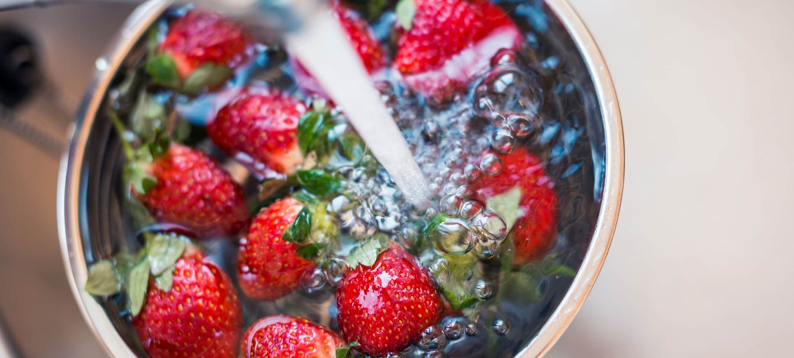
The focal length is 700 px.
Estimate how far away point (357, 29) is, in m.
0.22
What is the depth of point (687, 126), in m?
0.25
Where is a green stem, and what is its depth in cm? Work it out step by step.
Position in the image: (121, 135)
Opposite edges: (112, 112), (132, 161)
Span in the image = √((132 − 112)² + (161 − 112)²) = 53 px
Physical span ≈ 1.6 cm
Depth = focal length × physical span / span in the image = 700 × 1.6 / 53 = 21.1 cm
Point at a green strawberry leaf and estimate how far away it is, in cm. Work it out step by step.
Position in the image: (138, 286)
Opposite edges: (133, 316), (144, 259)
Span in the image = √((144 − 133)² + (316 − 259)²) = 58 px
Physical span ≈ 1.7 cm
Depth = focal length × physical span / span in the image = 700 × 1.7 / 58 = 20.5 cm
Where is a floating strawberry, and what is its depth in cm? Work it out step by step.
Position in the image: (187, 188)
Opposite edges: (128, 155), (245, 223)
Span in the image = √((245 − 128)² + (223 − 155)²) = 135 px
Physical span ≈ 4.2 cm
Depth = focal length × physical span / span in the image = 700 × 4.2 / 135 = 21.8 cm
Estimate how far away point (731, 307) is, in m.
0.25
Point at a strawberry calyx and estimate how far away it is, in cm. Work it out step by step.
Position in the image: (140, 269)
Opposite edges: (89, 292), (192, 244)
Span in the image = √((192 − 89)² + (292 − 244)²) = 114 px
Physical span ≈ 3.4 cm
Depth = focal length × physical span / span in the image = 700 × 3.4 / 114 = 20.9 cm
